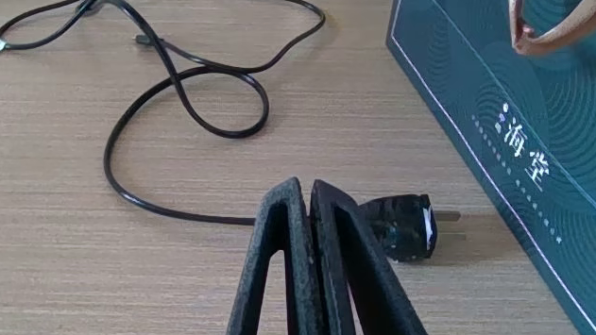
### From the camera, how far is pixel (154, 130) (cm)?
Close to 34.9cm.

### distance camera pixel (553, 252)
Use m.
0.277m or so.

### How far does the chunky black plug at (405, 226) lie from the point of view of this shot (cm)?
The depth is 28.3cm.

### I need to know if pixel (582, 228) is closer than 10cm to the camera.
No

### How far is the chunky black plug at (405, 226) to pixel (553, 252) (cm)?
roughly 6.5cm

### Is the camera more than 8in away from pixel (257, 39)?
Yes

